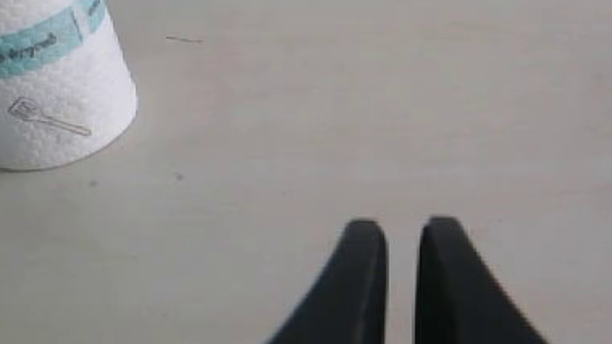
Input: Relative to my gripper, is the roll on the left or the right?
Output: left
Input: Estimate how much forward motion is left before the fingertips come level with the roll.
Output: 221 millimetres
